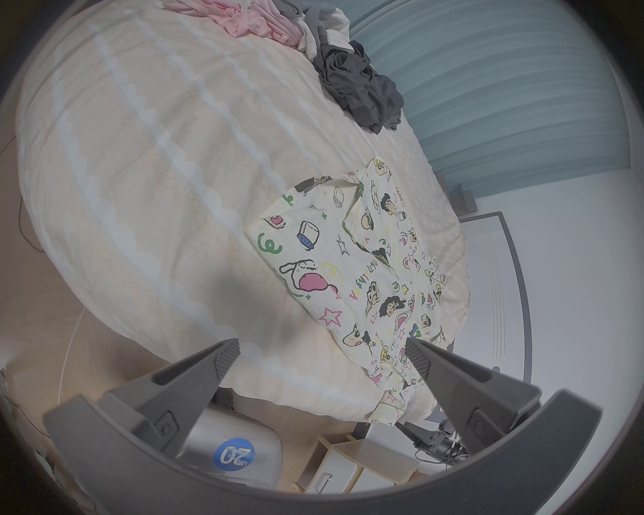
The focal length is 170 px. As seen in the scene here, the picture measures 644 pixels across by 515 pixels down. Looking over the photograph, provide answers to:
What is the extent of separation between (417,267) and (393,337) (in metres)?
0.219

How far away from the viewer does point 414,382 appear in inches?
12.99

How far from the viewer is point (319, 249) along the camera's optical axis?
0.586 ft

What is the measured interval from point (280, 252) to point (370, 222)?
0.195 meters

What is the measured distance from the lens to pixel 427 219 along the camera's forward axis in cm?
61.8

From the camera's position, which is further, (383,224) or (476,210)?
(476,210)

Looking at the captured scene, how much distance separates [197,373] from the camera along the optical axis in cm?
5.3

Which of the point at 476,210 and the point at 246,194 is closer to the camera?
the point at 246,194

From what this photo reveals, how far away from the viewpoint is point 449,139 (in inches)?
40.75

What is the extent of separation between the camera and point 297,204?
0.633 feet

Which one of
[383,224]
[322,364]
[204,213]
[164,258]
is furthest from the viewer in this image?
[383,224]

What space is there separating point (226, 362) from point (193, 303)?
2.57 inches

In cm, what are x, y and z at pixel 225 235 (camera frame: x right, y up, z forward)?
(-8.4, 1.9, 14.0)

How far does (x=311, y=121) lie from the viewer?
0.240 meters

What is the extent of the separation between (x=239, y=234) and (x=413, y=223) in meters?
0.489

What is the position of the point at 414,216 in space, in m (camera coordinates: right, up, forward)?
(0.288, 0.128, 0.489)

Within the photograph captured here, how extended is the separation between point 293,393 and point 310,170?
0.287 meters

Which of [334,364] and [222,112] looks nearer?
[222,112]

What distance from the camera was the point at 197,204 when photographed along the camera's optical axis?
125mm

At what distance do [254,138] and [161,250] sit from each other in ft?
0.505

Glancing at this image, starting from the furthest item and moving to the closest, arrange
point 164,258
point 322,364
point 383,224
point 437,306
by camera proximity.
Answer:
point 437,306, point 383,224, point 322,364, point 164,258

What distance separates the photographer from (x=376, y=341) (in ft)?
0.862

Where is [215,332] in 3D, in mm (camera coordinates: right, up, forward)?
(-88, -62, 124)
